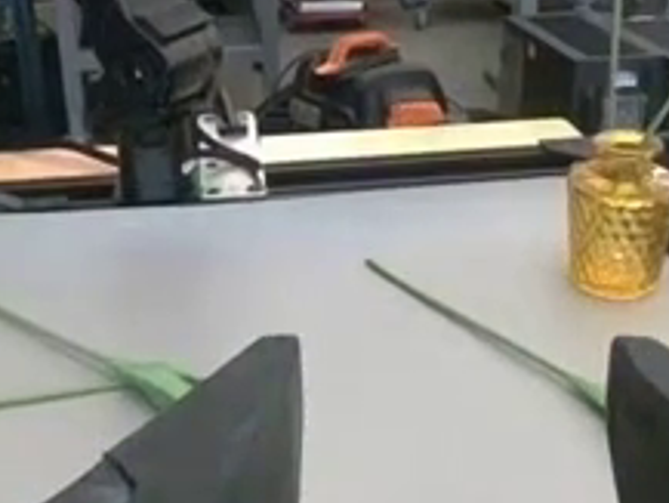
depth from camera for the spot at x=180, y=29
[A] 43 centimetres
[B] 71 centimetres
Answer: [B]
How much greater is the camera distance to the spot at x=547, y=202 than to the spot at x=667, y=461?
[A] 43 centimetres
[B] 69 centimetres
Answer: [B]
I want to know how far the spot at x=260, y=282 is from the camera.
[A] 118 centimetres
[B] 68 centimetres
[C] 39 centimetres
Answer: [B]
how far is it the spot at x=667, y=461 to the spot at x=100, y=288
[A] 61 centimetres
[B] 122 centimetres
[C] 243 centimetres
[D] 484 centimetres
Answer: [A]
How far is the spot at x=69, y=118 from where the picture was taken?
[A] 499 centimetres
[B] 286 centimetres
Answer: [B]
